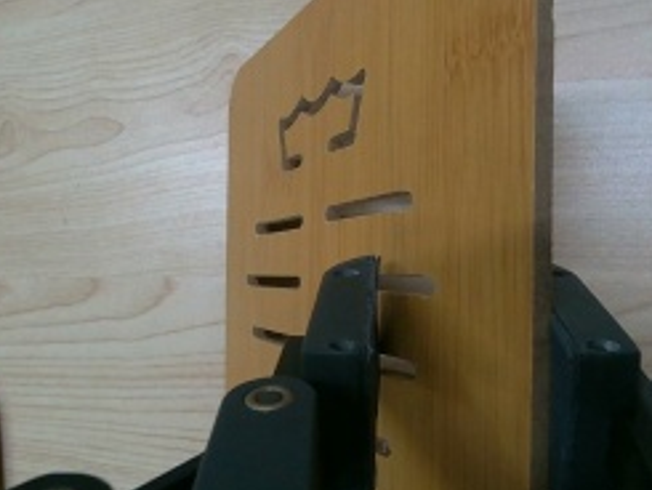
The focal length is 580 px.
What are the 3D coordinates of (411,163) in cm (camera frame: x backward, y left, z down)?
(-9.1, -1.4, -1.3)

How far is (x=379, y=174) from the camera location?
0.100 m

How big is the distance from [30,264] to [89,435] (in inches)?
2.77

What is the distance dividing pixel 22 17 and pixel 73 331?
12.6cm

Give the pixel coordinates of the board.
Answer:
(435, 126)

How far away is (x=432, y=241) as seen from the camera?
0.086 m

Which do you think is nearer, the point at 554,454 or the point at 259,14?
the point at 554,454

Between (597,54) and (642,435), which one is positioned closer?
(642,435)

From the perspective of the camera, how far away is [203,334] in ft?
0.676

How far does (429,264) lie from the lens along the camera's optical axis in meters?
0.086

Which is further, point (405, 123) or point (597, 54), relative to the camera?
point (597, 54)

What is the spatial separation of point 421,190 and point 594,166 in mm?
90

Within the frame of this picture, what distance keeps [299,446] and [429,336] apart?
30 mm

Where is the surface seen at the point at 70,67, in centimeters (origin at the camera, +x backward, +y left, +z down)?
(-23.6, 9.6, -6.7)

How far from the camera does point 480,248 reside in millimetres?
77

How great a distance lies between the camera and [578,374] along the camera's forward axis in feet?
0.222

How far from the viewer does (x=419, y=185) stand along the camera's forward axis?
89 millimetres

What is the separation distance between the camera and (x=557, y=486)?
2.87 inches
